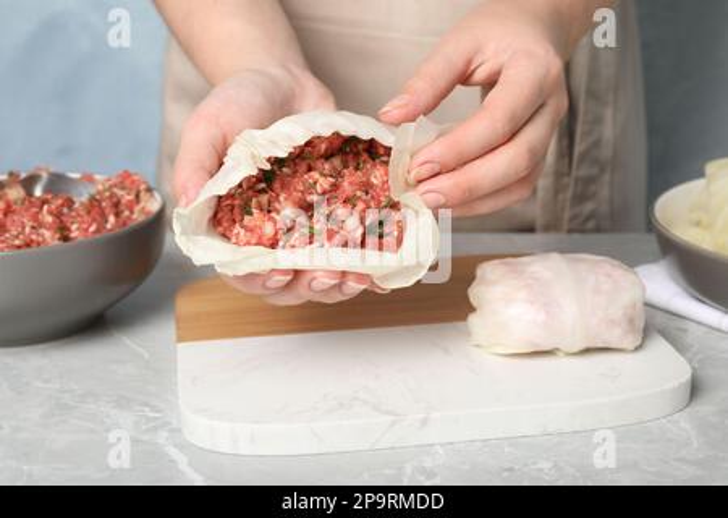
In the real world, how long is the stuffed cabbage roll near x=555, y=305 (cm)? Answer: 10.6
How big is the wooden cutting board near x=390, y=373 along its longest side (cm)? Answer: 30.6
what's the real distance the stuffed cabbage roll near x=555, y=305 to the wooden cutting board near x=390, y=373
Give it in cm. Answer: 11.3
